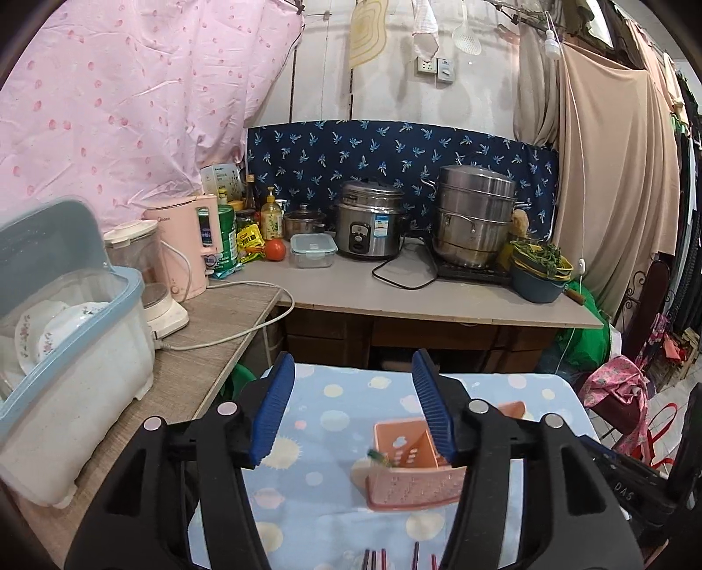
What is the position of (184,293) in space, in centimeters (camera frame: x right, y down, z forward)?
(-41.4, 2.2, 57.5)

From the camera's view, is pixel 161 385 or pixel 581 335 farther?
pixel 581 335

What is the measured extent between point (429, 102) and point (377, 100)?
0.240 metres

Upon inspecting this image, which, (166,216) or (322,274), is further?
(322,274)

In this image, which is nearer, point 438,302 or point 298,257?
point 438,302

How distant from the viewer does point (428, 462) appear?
253 mm

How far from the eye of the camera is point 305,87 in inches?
39.75

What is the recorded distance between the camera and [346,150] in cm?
104.2

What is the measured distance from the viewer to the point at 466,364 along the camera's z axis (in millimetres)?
985

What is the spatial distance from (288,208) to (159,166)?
70.3 cm

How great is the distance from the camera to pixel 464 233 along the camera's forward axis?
30.92 inches

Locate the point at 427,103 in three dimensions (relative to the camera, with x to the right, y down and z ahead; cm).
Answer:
(34.5, -82.9, 100.2)

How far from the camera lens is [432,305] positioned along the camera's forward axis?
698mm

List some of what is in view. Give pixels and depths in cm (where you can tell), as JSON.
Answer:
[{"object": "counter", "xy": [439, 303], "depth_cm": 71.1}, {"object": "clear lidded box", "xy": [313, 250]}, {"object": "rice cooker", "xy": [369, 224], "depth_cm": 87.7}, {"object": "pink kettle", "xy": [189, 246], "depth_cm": 56.3}, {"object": "stacked steel steamer", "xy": [474, 219], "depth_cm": 75.0}]

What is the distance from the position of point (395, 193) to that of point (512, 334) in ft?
2.111

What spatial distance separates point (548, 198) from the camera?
92.3 centimetres

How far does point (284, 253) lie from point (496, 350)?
0.828 meters

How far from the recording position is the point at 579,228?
0.851 m
